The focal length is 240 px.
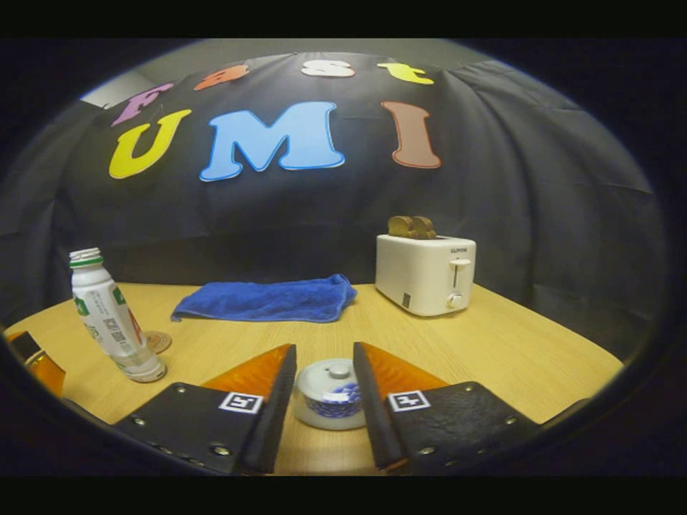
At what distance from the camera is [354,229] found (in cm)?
56.0

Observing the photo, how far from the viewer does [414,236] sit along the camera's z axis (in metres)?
0.423

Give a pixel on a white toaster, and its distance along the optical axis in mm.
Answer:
[424,275], 361 mm

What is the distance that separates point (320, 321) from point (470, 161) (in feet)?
2.085

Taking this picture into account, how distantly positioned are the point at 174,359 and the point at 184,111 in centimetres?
77.2

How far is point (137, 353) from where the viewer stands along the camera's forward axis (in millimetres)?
144

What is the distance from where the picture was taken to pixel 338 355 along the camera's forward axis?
0.275 metres

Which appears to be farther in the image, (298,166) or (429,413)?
(298,166)

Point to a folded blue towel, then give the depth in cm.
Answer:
(262, 300), 39.9 cm

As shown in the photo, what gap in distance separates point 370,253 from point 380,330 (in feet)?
0.916

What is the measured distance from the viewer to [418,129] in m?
0.513

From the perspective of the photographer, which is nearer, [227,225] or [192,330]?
[192,330]

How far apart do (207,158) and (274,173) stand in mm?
205

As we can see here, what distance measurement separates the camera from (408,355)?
266 millimetres

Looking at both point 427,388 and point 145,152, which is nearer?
point 427,388

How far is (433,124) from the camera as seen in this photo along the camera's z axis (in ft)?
1.682

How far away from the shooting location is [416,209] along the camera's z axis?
0.565 m

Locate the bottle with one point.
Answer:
(109,325)

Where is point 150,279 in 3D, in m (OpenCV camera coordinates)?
(-0.610, 0.076, 0.523)

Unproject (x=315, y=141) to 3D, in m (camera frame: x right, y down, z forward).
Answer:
(-0.058, -0.332, 0.495)
